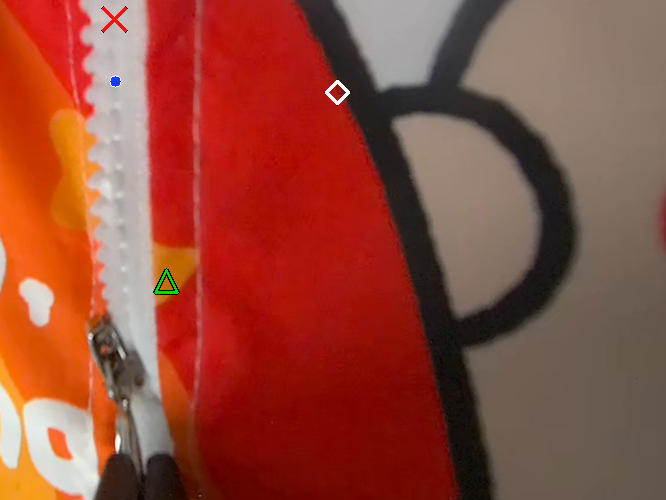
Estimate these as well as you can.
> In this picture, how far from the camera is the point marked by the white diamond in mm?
64 mm
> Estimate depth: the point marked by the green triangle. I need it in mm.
79 mm
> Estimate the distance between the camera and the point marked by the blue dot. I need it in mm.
70 mm
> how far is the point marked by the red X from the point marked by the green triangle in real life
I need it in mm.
33 mm
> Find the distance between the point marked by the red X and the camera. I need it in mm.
67 mm
